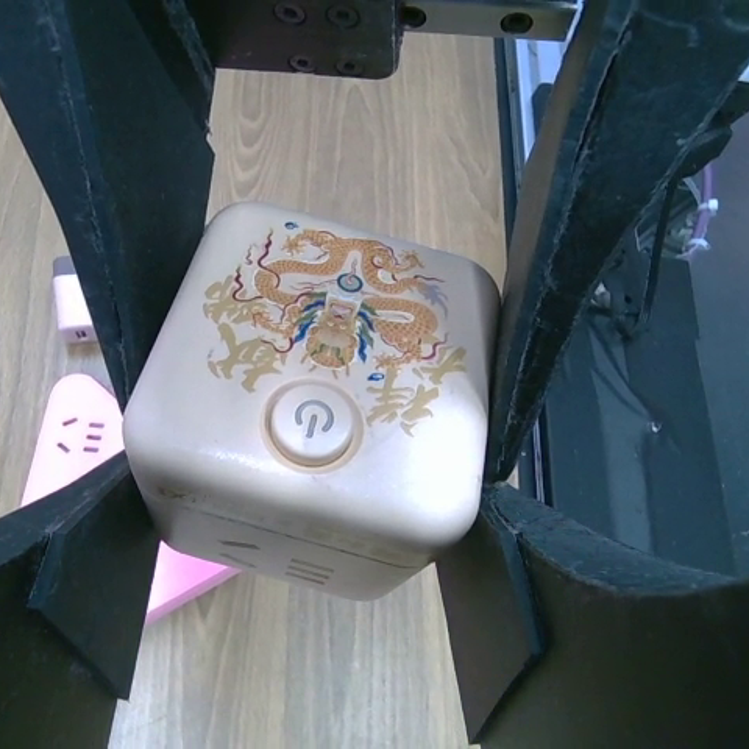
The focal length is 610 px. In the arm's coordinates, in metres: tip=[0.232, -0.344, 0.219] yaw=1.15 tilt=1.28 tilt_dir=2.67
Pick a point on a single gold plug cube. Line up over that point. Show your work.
Single gold plug cube: at (317, 406)
Going straight down, the gripper lands at: (297, 449)
Error right in the image ~ -0.003 m
Error up in the image ~ -0.008 m, ignoring height (the point only appears above the landing spot because of the viewpoint)
Image right, in the arm's axes = (cos(yaw), sin(yaw)) = (cos(1.15), sin(1.15)) = (0.408, 0.913)
Image up, in the arm's axes = (-sin(yaw), cos(yaw)) = (-0.913, 0.408)
Move = error right * image right + error up * image up = -0.003 * (0.408, 0.913) + (-0.008) * (-0.913, 0.408) = (0.006, -0.006) m
New position = tip + move = (0.232, -0.344) + (0.006, -0.006) = (0.238, -0.350) m
Length of the move = sqrt(0.006**2 + (-0.006)**2) = 0.008 m
Lined up to begin with (within 0.02 m)? 0.008 < 0.02, so yes
